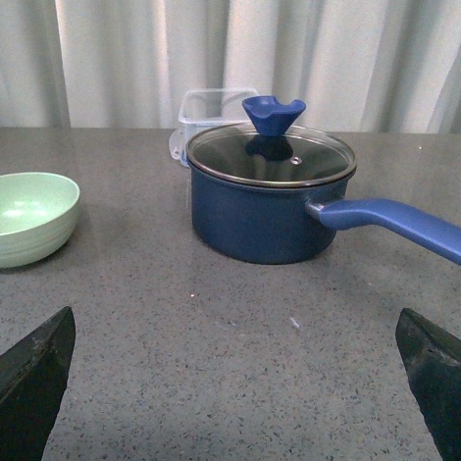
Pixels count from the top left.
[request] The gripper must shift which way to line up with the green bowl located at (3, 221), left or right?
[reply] left
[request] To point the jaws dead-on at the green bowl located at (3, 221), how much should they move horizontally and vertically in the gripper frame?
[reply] 22cm left / 14cm down
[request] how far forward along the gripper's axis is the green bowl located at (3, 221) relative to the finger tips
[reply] 30cm
